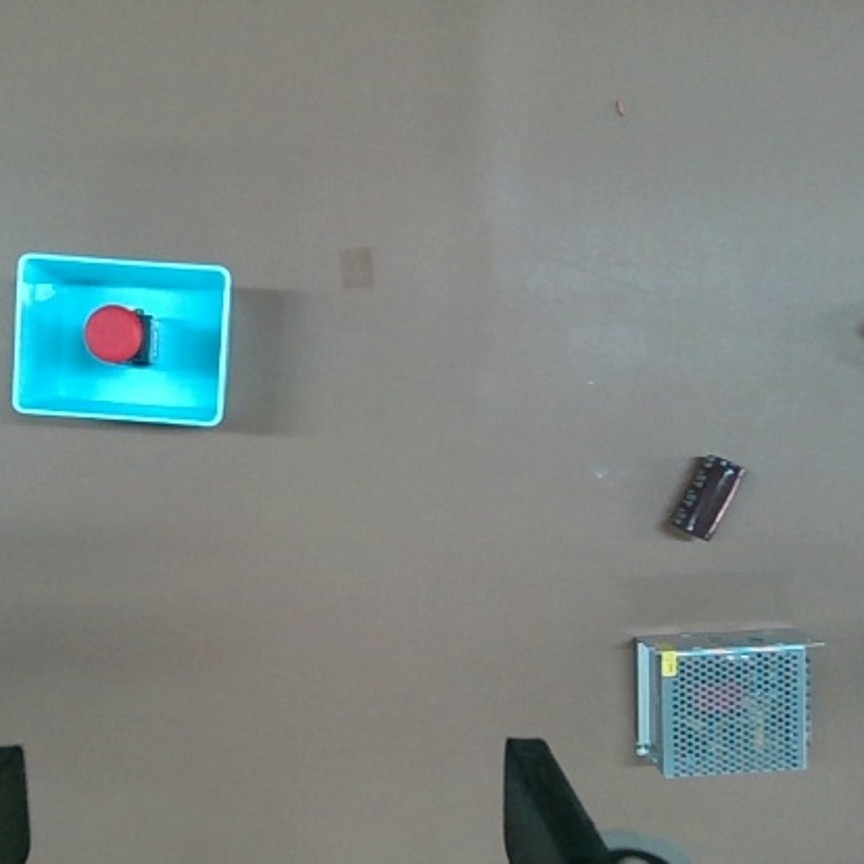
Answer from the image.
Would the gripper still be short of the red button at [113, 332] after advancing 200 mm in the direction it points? yes
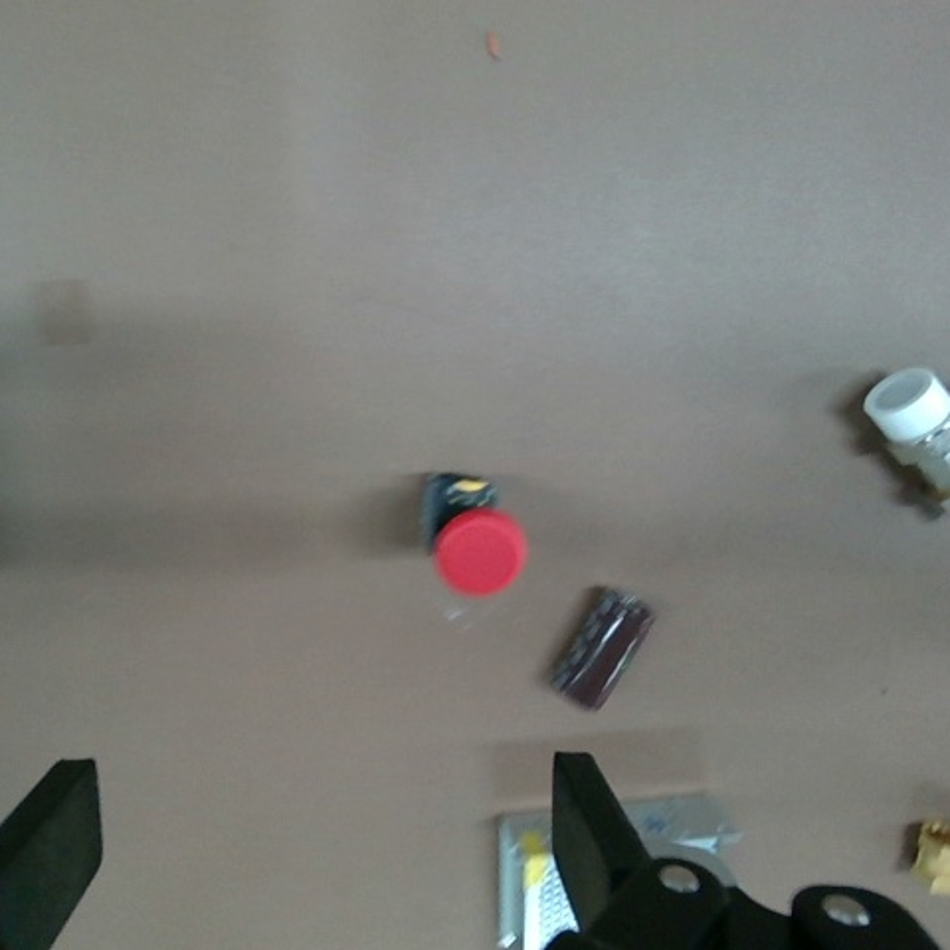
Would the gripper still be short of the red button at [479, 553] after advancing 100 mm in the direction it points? yes
